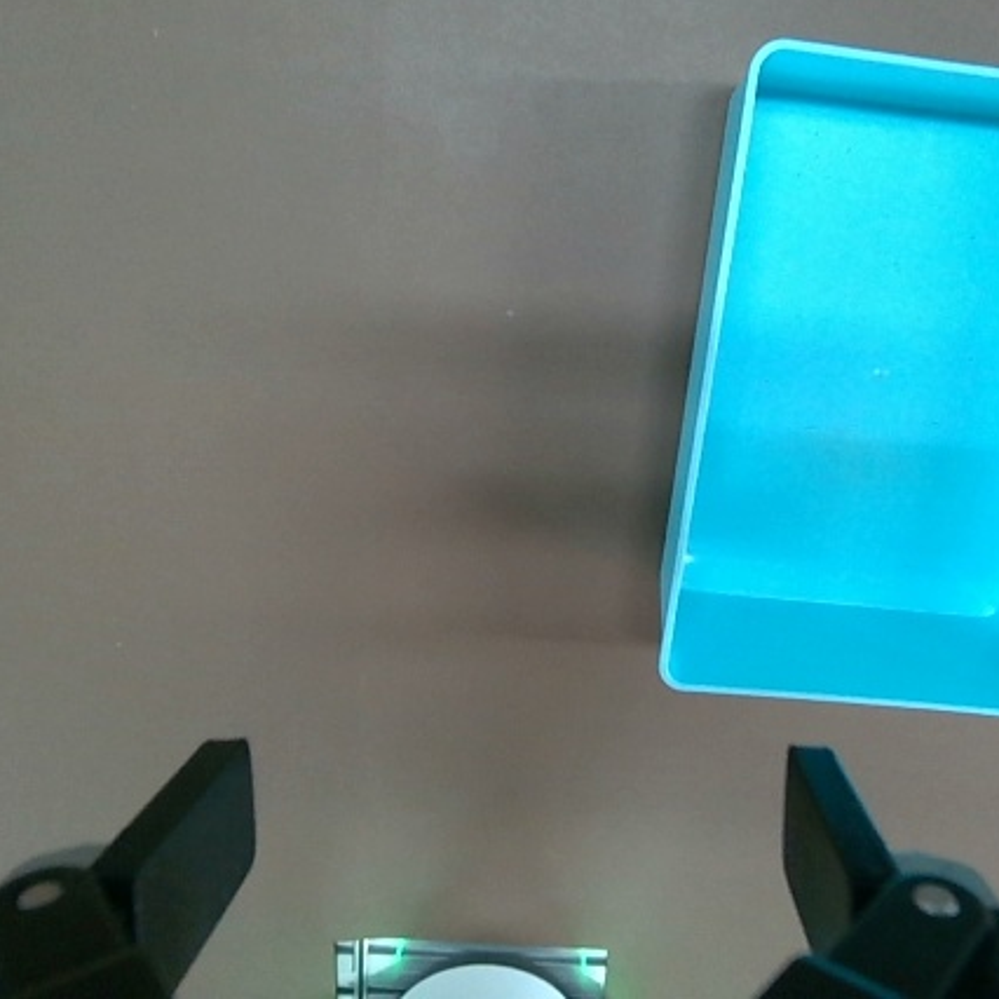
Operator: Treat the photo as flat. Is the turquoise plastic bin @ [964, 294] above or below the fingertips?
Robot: above
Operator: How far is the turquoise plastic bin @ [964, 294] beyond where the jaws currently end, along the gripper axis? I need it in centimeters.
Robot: 36.8 cm
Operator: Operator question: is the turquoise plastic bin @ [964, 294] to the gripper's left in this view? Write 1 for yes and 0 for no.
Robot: 0
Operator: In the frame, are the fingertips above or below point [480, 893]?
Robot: above
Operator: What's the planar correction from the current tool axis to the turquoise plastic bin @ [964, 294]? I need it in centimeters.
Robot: 23.1 cm to the right and 10.1 cm up
